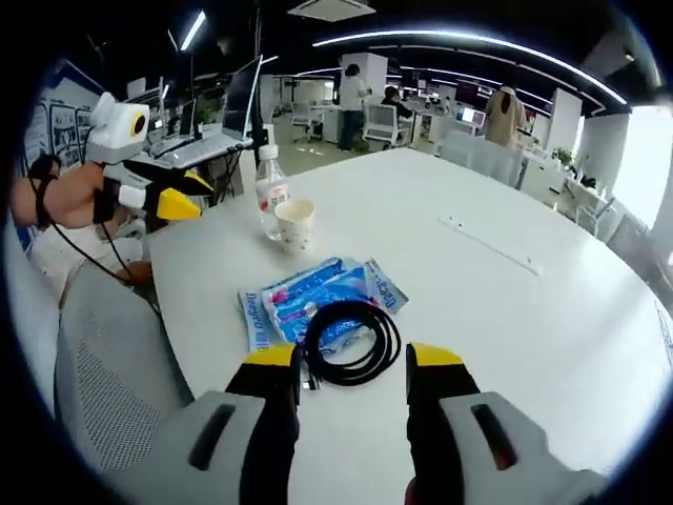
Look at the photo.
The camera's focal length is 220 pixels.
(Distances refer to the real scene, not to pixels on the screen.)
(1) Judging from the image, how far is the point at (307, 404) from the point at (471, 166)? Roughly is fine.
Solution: Somewhere around 1217 millimetres.
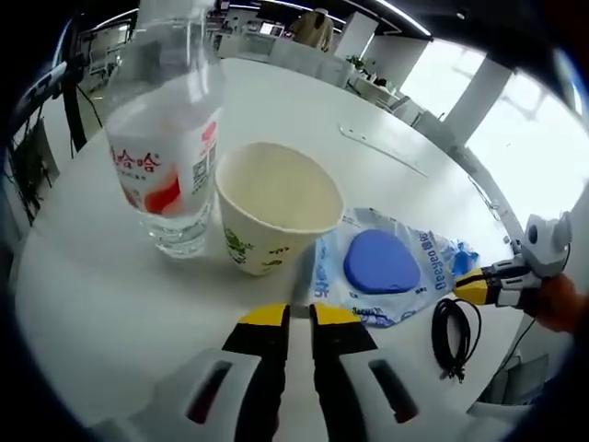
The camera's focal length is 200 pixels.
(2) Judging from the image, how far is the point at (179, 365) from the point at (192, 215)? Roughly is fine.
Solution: Somewhere around 106 millimetres.
